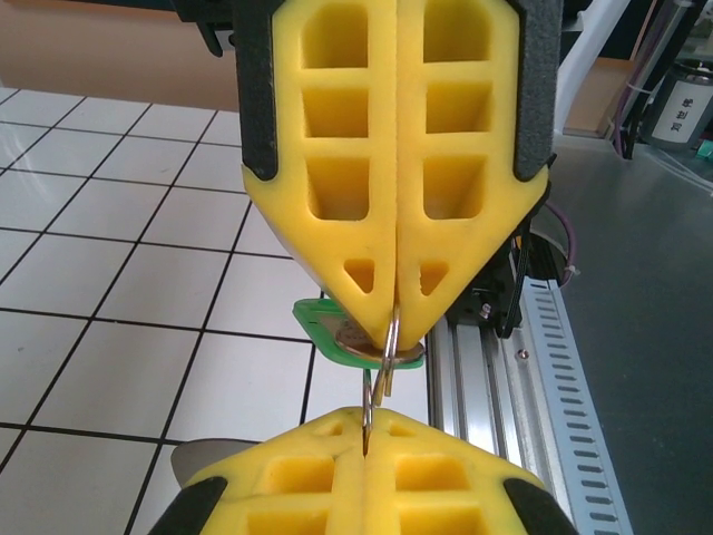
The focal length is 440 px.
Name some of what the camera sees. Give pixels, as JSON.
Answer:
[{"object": "keyring", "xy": [384, 357]}]

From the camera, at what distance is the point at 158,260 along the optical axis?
44.2 centimetres

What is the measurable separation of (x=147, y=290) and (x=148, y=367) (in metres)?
0.09

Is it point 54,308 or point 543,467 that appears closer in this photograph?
point 543,467

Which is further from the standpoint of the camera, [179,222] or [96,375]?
[179,222]

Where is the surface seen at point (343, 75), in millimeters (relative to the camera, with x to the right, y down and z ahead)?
(-2, -31, 70)

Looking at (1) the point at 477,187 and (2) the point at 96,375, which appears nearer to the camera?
(1) the point at 477,187

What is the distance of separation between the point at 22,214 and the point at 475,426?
19.96 inches

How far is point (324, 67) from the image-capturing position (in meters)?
0.08

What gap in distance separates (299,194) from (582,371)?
1.286ft

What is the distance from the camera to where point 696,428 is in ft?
1.18

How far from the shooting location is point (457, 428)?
0.34 metres

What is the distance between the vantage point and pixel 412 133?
0.07m

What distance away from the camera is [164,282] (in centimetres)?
42.3

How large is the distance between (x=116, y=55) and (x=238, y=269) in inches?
18.80

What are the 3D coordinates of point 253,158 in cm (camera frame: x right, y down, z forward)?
(-1.6, -1.8, 7.2)

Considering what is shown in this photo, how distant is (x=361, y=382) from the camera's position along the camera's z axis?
365 mm

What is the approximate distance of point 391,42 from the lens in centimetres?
6.9
